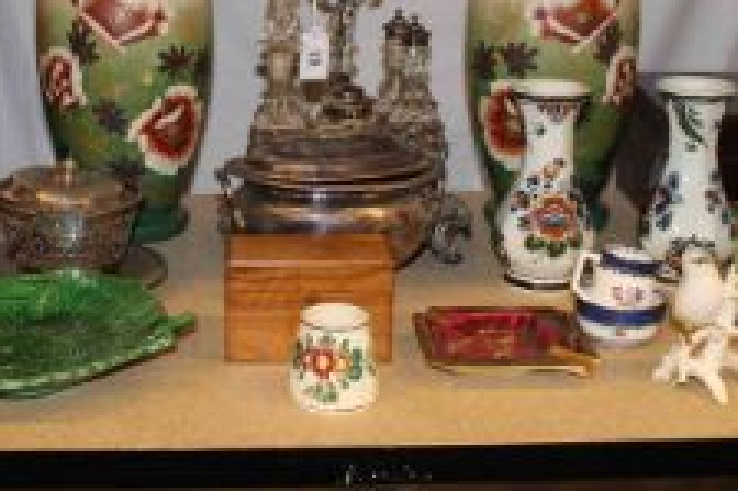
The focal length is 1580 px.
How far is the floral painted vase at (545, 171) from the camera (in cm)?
120.1
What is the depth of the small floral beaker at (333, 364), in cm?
100.5
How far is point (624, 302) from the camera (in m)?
1.10
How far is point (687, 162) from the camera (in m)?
1.21
